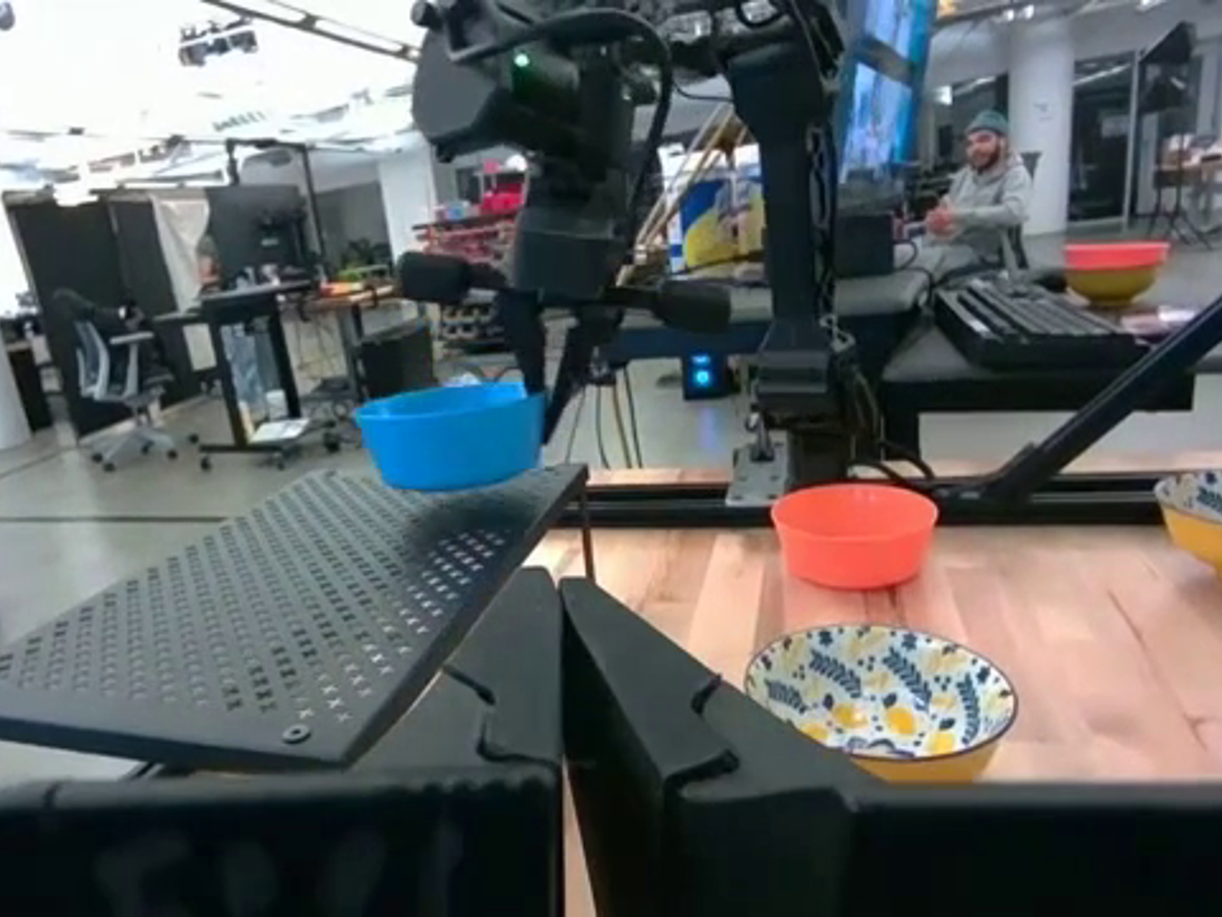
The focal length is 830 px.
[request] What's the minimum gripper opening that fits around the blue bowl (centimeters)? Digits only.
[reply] 10.9
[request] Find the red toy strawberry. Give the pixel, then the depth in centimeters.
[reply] not in view
